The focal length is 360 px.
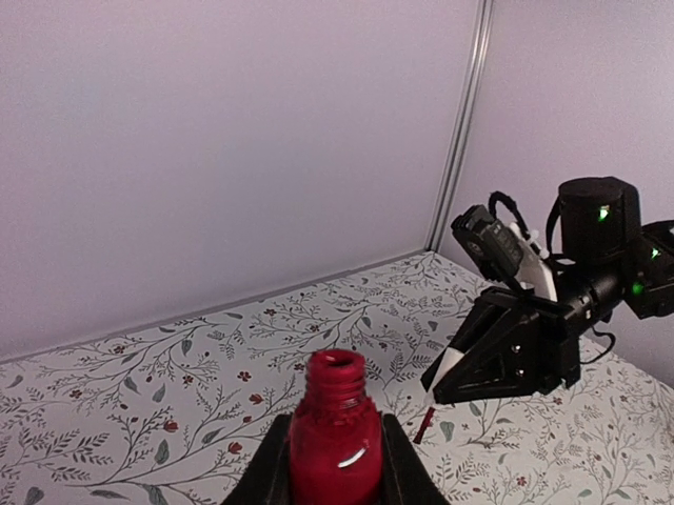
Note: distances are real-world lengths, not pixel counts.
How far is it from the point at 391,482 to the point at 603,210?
0.865ft

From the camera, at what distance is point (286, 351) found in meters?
0.474

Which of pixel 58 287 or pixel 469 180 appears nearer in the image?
pixel 58 287

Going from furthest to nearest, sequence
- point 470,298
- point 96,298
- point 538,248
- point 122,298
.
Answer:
1. point 470,298
2. point 122,298
3. point 96,298
4. point 538,248

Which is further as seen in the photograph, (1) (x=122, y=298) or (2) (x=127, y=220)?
(1) (x=122, y=298)

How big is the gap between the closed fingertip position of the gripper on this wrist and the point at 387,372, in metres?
0.399

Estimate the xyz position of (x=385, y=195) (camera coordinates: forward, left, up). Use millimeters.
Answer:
(743, -110, 111)

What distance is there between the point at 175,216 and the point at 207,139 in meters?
0.114

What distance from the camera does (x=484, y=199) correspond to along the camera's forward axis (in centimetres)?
82.2

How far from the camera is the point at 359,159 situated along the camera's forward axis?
0.651 m

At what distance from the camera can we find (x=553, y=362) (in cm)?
21.1

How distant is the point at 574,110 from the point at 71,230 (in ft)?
3.008

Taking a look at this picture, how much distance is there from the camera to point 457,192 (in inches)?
34.45

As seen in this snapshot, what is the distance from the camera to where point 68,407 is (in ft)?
0.988

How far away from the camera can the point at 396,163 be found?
0.727 meters

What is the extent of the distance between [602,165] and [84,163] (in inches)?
35.00

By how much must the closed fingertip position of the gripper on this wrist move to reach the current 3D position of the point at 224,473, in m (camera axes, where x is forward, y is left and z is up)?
(0.197, 0.106, -0.167)

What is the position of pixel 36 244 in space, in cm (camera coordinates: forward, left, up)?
(33.5, 36.3, 0.4)

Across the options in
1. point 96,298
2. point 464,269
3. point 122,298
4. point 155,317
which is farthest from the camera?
point 464,269

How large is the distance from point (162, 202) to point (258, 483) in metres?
0.449

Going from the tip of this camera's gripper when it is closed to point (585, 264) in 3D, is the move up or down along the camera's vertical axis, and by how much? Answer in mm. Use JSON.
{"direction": "up", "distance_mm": 38}

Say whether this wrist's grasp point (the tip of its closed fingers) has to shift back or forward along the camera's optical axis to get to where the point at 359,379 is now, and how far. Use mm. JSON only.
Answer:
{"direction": "back", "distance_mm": 24}

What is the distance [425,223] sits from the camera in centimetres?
89.6

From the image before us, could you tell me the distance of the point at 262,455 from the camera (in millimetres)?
68

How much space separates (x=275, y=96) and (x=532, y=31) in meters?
0.620

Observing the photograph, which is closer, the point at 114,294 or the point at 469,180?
the point at 114,294

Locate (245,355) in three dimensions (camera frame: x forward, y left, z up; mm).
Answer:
(454, 116, -142)
